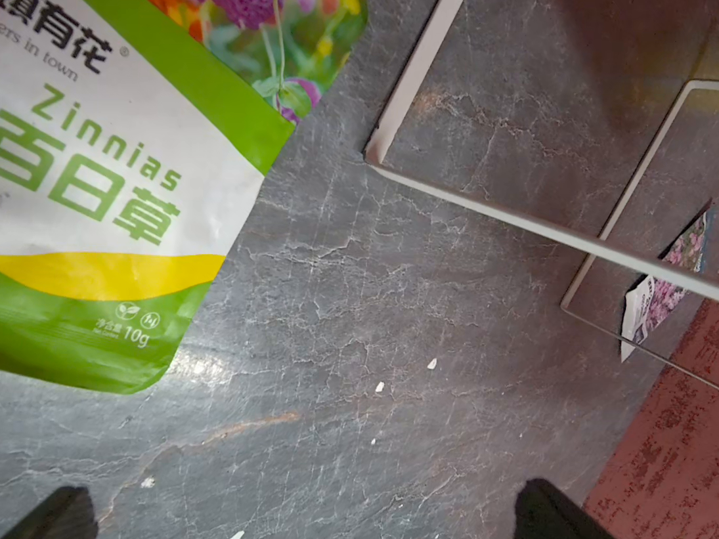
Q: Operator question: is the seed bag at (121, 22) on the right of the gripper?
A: no
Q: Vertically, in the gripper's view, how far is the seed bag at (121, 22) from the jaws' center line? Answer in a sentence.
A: In the wrist camera image, the vertical offset of the seed bag at (121, 22) from the gripper's pointing line is 8.6 centimetres up.
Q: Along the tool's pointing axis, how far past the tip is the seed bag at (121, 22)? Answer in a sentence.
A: The remaining forward travel before the fingers are even with the seed bag at (121, 22) is 7.6 centimetres.
